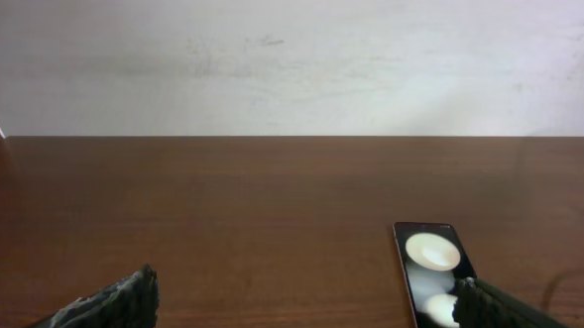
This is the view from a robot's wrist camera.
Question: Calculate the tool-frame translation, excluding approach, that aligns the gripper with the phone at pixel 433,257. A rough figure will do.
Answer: 5 inches to the right; 6 inches down

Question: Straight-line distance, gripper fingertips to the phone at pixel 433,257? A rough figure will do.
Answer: 11 inches

